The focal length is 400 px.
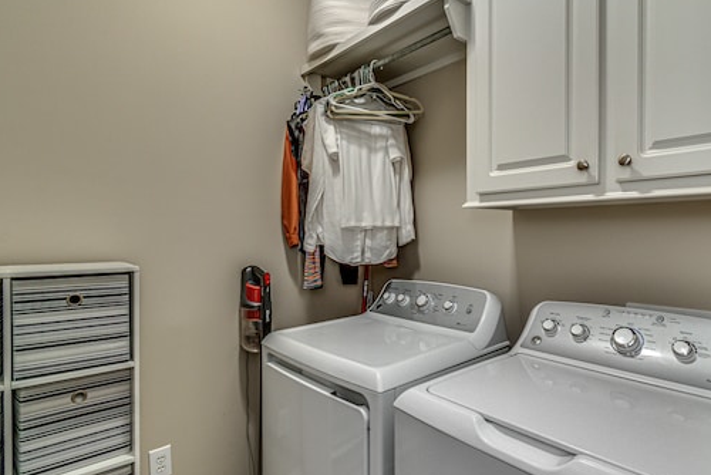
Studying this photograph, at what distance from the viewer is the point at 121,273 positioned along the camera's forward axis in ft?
4.36

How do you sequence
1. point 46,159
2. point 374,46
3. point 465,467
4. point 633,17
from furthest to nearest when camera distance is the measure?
point 374,46 → point 46,159 → point 633,17 → point 465,467

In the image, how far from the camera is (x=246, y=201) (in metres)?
1.79

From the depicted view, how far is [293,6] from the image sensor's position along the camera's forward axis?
1.95 meters

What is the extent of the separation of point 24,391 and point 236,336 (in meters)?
0.70

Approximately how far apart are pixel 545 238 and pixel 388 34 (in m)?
0.99

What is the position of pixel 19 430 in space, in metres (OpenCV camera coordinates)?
(-0.95, 0.55, 1.21)

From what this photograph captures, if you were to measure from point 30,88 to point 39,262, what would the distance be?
0.56 metres

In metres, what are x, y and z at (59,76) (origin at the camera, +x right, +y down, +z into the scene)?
(-0.98, -0.53, 1.41)

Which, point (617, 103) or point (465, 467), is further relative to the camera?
point (617, 103)

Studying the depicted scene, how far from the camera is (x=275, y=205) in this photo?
1870 mm

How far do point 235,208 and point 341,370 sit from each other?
92 cm

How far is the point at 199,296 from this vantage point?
168cm

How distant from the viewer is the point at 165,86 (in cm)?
161

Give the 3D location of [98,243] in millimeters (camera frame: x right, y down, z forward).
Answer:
(-894, 23, 1483)

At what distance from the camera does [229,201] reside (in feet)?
5.74

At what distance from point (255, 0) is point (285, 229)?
3.35ft

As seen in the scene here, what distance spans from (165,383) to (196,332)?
21 cm

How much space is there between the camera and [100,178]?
1484 mm

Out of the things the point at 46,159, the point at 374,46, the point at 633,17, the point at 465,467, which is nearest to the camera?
the point at 465,467

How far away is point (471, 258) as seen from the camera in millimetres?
1759

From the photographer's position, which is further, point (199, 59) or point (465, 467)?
point (199, 59)

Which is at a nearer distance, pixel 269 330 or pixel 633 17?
pixel 633 17
